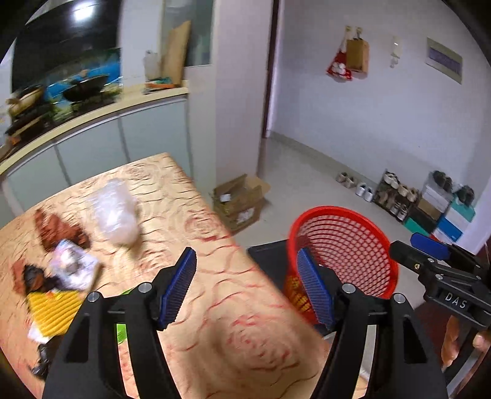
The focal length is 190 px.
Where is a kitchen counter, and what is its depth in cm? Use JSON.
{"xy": [101, 114], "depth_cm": 61.5}
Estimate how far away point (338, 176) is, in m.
1.673
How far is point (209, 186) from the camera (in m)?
1.106
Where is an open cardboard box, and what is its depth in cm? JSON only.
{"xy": [242, 199], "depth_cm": 103.4}
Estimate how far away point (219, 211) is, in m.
1.040
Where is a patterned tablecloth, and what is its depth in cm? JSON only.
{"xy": [215, 313], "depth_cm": 17.8}
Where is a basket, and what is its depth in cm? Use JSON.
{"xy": [344, 242], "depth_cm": 35.5}
